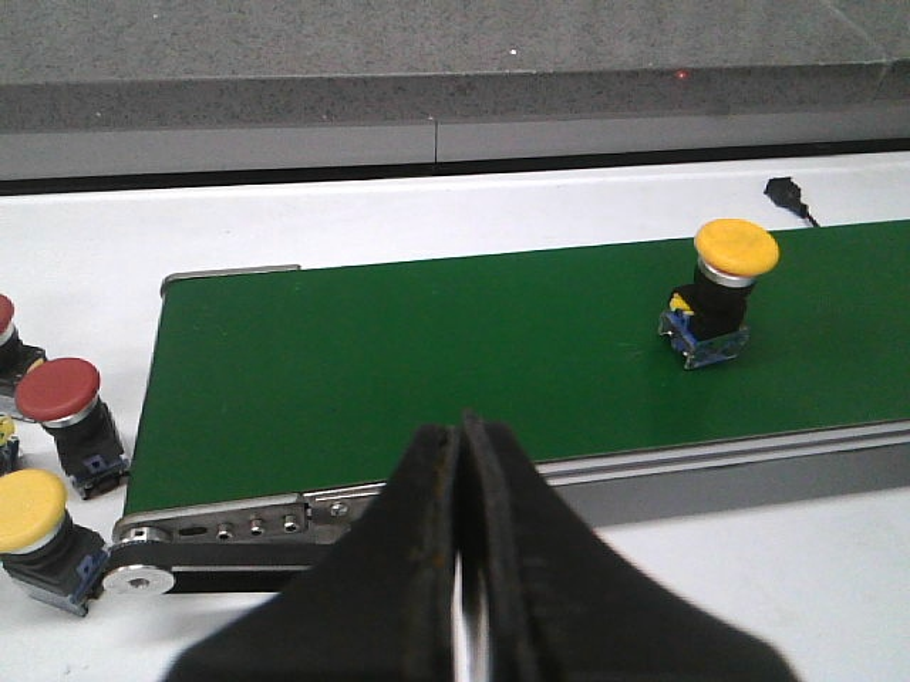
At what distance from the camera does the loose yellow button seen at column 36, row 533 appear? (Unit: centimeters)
29.2 cm
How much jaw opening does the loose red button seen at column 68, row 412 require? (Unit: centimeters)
3.8 cm
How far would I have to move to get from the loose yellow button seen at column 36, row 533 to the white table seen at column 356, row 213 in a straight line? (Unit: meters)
0.335 m
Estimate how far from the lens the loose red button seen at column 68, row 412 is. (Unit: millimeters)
337 mm
